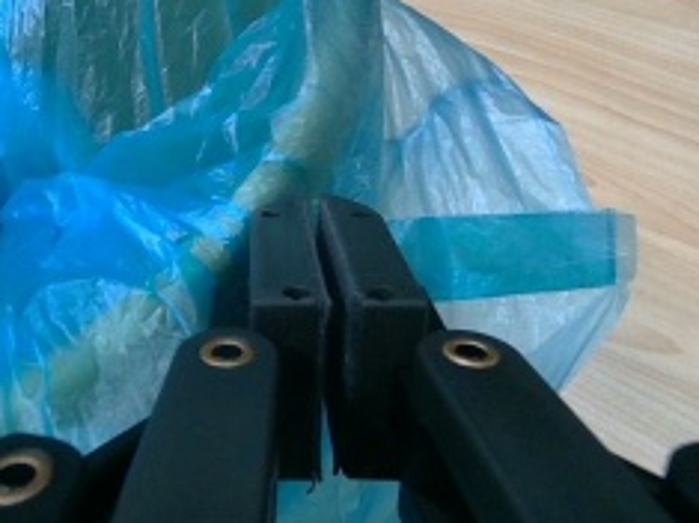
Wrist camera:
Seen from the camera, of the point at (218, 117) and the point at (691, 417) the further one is the point at (691, 417).
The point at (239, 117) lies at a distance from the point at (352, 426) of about 7.8 centimeters.
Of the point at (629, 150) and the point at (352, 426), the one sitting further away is the point at (629, 150).
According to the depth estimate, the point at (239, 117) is 13.4 centimeters from the camera.
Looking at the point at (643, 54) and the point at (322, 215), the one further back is the point at (643, 54).
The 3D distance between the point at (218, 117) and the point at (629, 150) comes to 27.2 centimeters.
